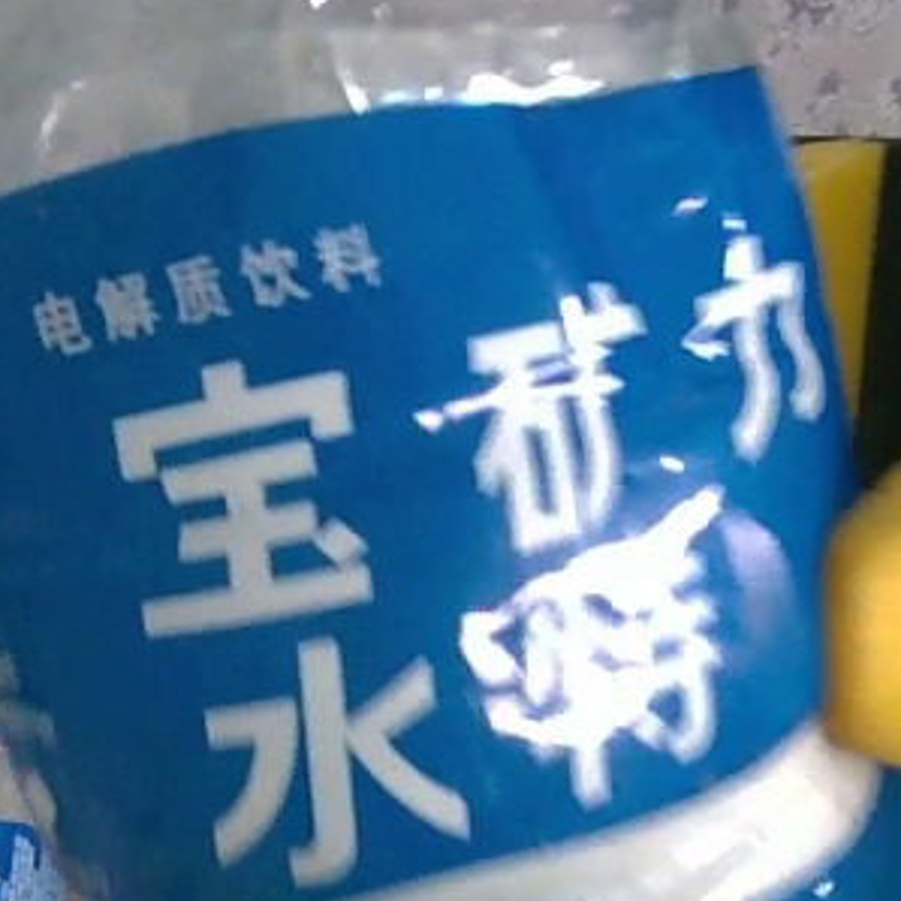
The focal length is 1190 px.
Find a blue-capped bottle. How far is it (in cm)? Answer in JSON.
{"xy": [348, 311], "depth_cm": 5.8}
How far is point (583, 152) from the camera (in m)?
0.06
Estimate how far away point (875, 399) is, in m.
0.15
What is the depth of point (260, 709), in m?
0.07
